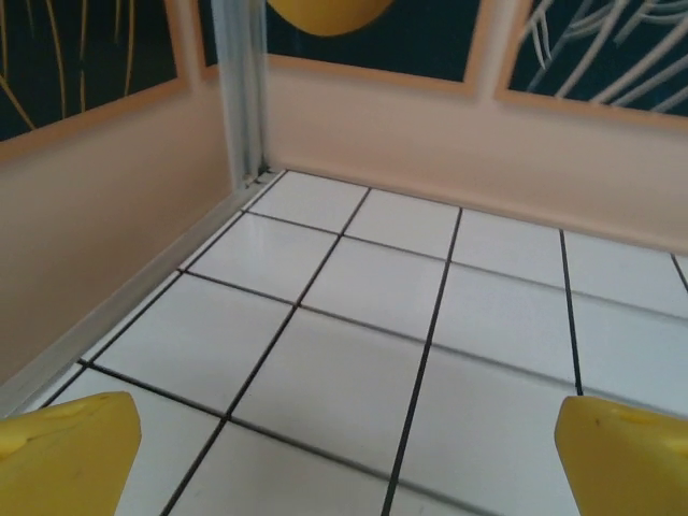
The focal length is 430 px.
Measured from the camera, the metal corner post located at 242,86 is 47.1 cm away.
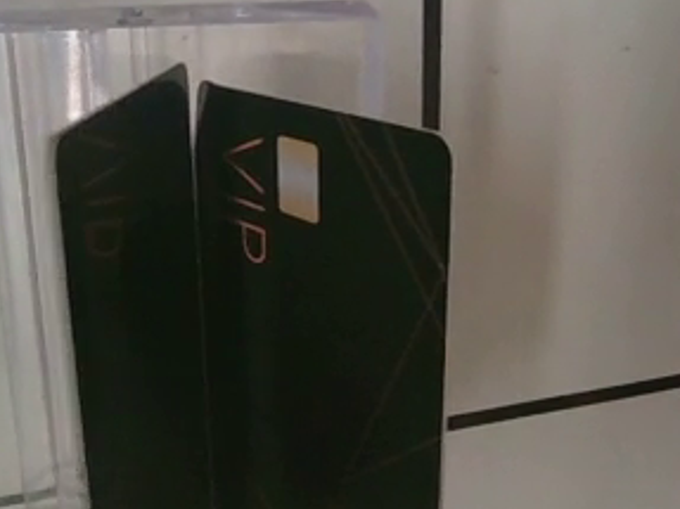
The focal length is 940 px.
Measured from the camera, the surface at 472,297 is 20.6 cm away.
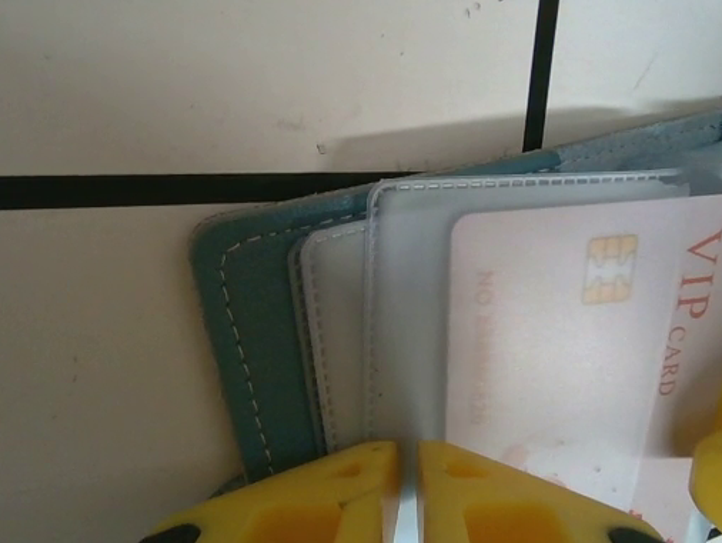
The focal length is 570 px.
Measured from the camera, the pale pink credit card located at 570,329 is 9.0 cm away.
